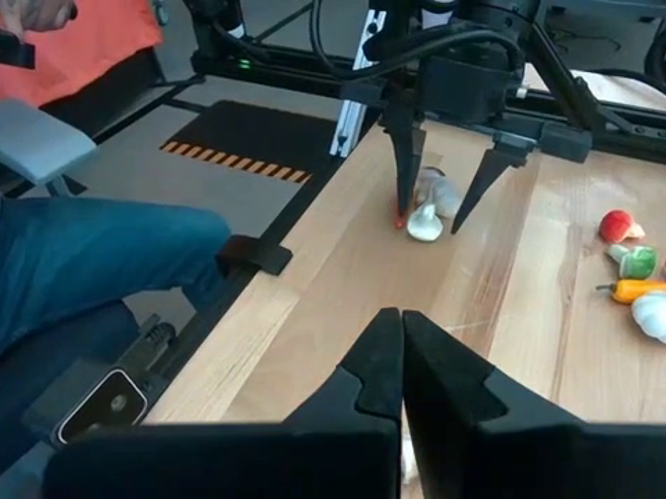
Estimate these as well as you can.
Operator: If you covered the half of the photo that doesn't show the garlic bulb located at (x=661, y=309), which half would stay visible, left or right?
Robot: right
Operator: If the robot kept only the right half of the image, would the garlic bulb still be visible?
Robot: yes
